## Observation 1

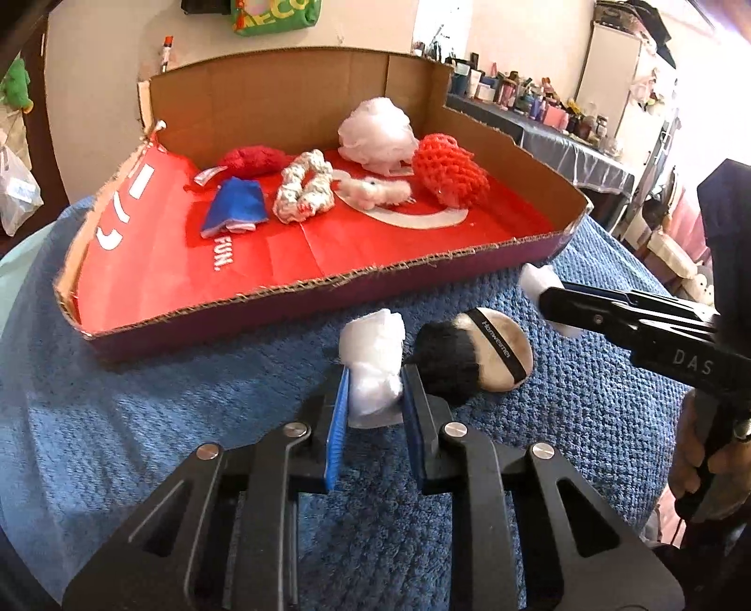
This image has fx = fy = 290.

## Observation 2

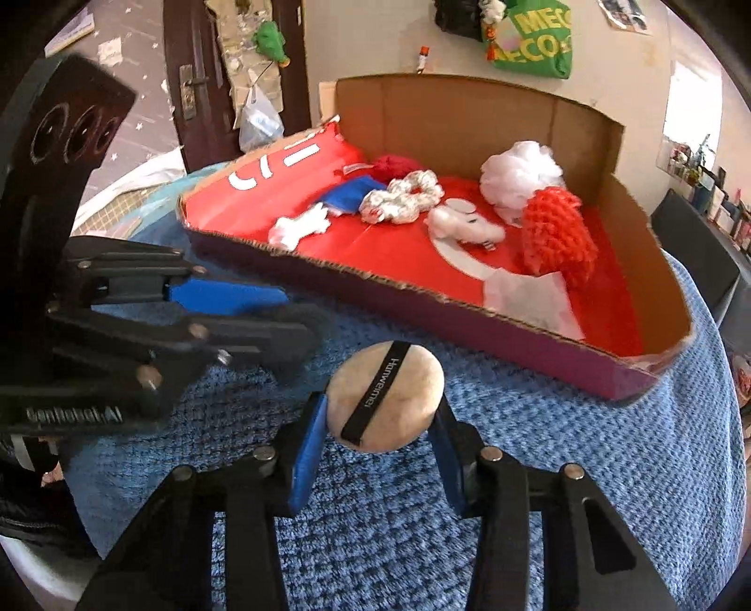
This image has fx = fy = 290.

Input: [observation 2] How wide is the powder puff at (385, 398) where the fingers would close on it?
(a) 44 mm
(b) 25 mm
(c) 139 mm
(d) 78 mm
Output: a
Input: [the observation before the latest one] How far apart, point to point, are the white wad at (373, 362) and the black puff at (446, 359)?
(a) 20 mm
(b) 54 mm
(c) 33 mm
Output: c
